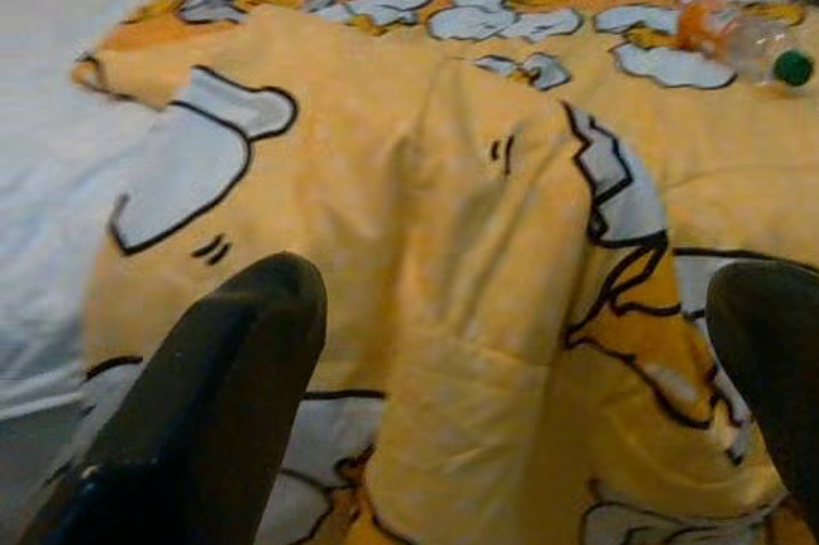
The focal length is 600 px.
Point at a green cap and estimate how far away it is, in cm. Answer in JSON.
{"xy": [792, 66], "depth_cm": 46.9}
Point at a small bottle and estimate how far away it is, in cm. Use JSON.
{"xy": [760, 46], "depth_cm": 50.0}
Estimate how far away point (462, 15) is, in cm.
64.9
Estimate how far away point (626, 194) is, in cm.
33.3
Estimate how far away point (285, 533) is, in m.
0.382
